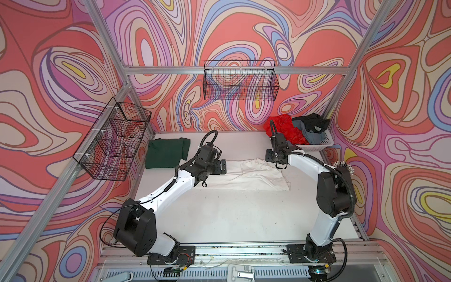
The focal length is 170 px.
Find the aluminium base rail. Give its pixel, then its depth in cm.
(373, 264), 72.8 cm
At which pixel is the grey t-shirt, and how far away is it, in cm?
(312, 137), 107.6 cm
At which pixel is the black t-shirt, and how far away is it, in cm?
(314, 123), 113.5 cm
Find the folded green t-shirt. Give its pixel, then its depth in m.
(158, 155), 1.087 m
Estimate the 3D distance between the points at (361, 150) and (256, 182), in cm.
54.7
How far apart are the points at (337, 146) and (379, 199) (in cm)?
37.2
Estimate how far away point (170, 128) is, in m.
1.26
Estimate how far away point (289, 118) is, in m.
1.18
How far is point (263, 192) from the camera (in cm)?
94.3
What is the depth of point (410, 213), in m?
0.63
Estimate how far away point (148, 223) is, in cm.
41.2
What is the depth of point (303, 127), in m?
1.12
